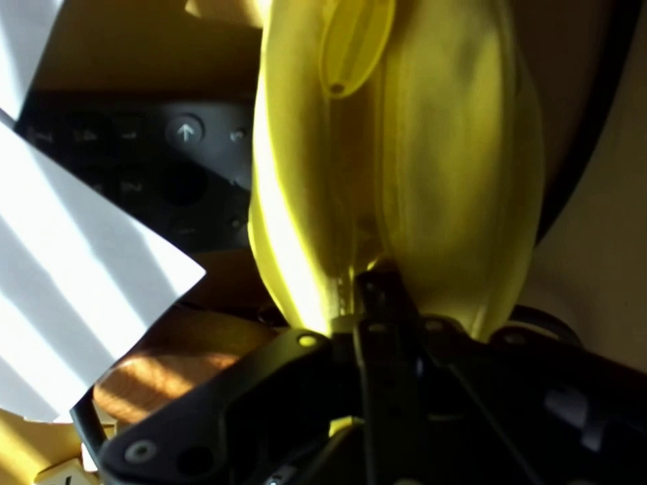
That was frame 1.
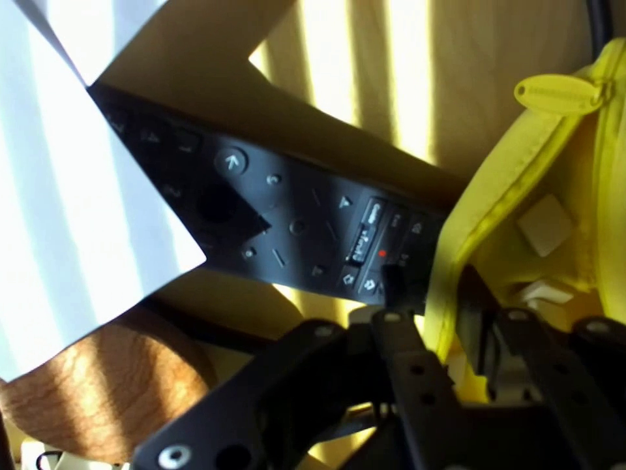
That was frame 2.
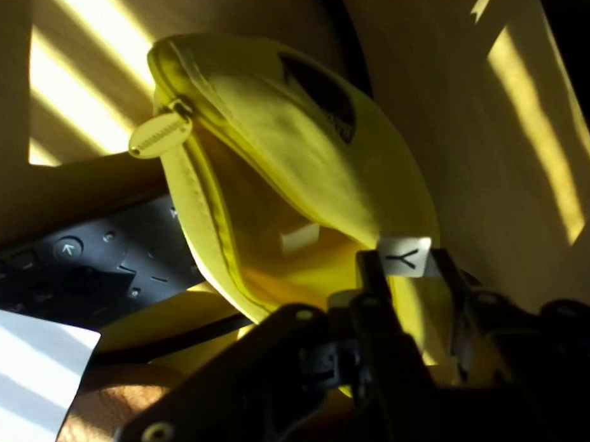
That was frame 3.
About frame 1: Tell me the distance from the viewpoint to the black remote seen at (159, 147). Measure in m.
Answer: Roughly 0.121 metres.
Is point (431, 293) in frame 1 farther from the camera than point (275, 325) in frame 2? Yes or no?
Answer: No.
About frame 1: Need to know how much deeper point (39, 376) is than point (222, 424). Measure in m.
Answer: Roughly 0.041 metres.
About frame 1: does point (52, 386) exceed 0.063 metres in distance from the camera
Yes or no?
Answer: Yes.
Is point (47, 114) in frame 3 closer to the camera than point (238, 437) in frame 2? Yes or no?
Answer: No.
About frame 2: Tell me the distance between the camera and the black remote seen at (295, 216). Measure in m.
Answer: Roughly 0.158 metres.
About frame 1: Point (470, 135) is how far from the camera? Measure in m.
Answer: Roughly 0.129 metres.
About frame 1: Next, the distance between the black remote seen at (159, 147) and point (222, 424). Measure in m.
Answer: Roughly 0.068 metres.
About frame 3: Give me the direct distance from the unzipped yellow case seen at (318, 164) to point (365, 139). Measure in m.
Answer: Roughly 0.023 metres.
